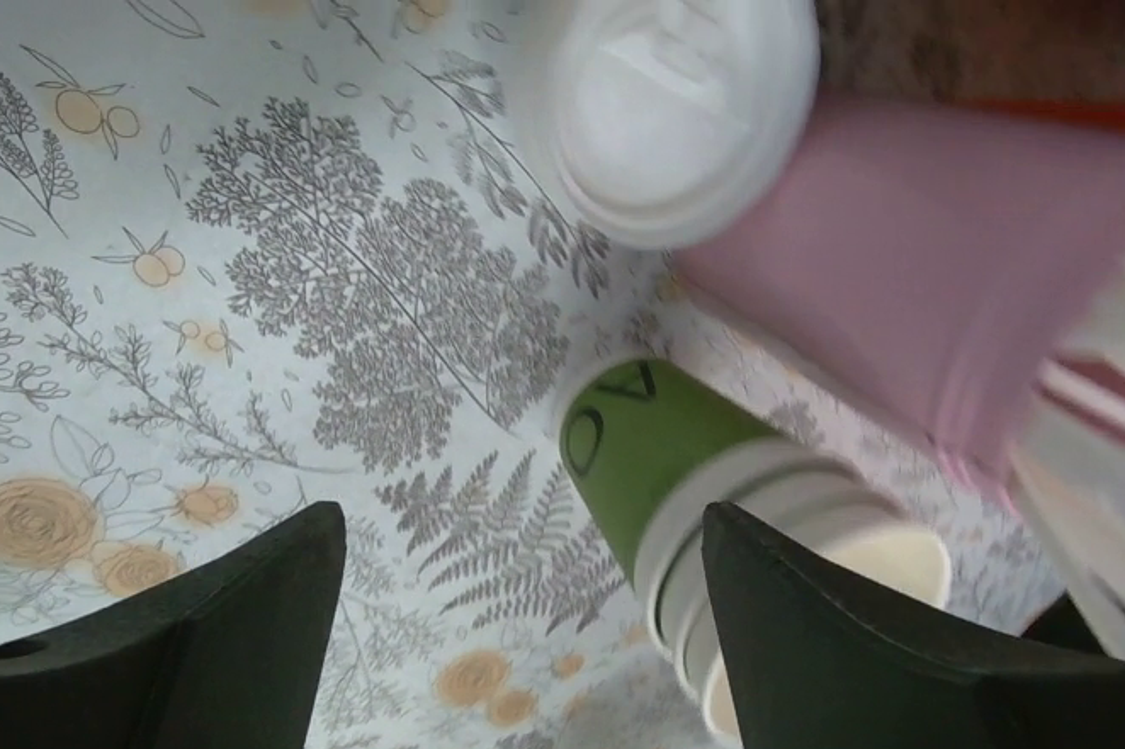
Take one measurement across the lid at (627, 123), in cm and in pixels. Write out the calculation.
Physical span ≈ 9.1 cm
Edge pixels: (519, 123), (804, 123)
Apparent span = 804 - 519 = 285 px
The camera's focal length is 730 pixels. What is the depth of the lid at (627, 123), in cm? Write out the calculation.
Depth = focal length × physical span / apparent span = 730 × 9.1 / 285 = 23.3 cm
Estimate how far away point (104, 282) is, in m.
0.23
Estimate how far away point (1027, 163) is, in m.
0.18
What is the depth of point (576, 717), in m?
0.44
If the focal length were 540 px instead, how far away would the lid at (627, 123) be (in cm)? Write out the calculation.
Depth = focal length × physical span / apparent span = 540 × 9.1 / 285 = 17.2 cm
